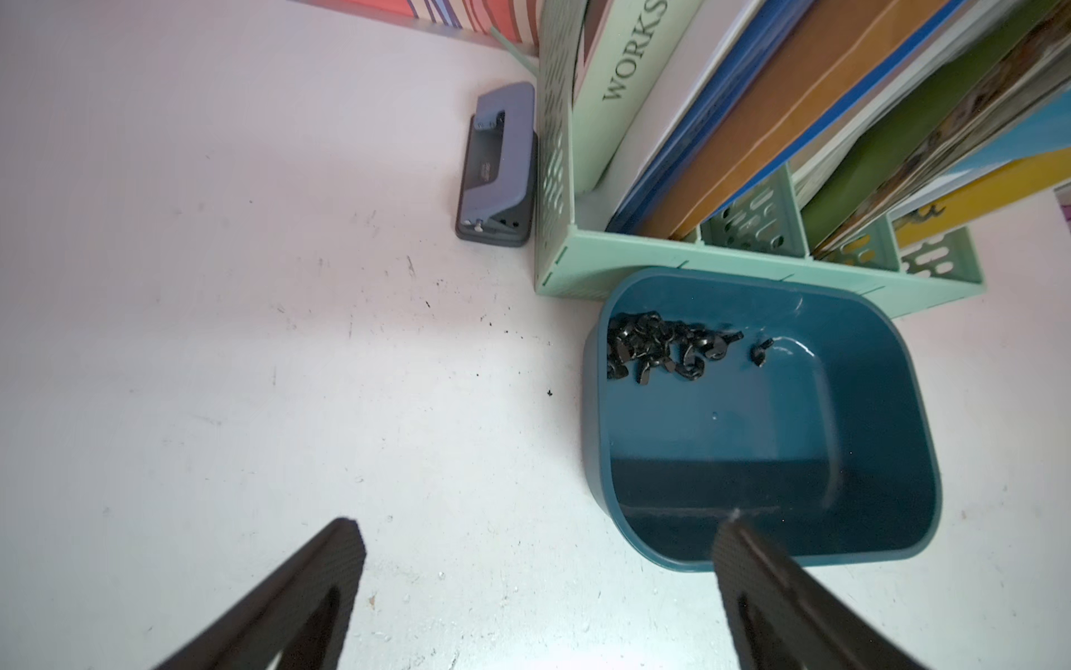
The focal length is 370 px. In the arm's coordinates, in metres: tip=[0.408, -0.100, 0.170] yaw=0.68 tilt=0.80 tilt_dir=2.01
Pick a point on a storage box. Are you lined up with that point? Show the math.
Storage box: at (793, 348)
Where the gripper would land if lowered straight down: (480, 488)
Gap right in the image ≈ 0.265 m
Gap up in the image ≈ 0.101 m
Image right, in the arm's axes = (cos(yaw), sin(yaw)) = (cos(0.68), sin(0.68)) = (0.778, 0.629)
Image up, in the arm's axes = (-sin(yaw), cos(yaw)) = (-0.629, 0.778)
Move = gap right * image right + gap up * image up = 0.265 * (0.778, 0.629) + 0.101 * (-0.629, 0.778) = (0.143, 0.245) m
New position = tip + move = (0.408, -0.100) + (0.143, 0.245) = (0.551, 0.145) m
Distance to move = sqrt(0.143^2 + 0.245^2) = 0.284 m
Lined up (within 0.02 m)? 0.284 >= 0.02, so no
